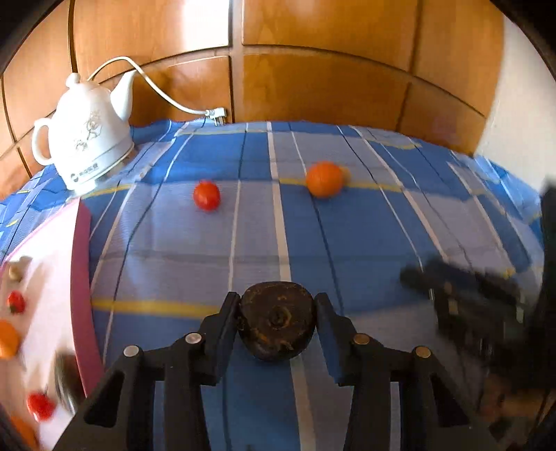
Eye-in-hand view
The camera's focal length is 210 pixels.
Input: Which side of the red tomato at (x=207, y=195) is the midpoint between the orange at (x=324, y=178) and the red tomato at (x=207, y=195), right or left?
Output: right
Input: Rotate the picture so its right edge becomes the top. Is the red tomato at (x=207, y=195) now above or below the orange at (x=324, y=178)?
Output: below
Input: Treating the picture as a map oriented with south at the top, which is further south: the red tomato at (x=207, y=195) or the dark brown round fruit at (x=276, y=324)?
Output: the red tomato
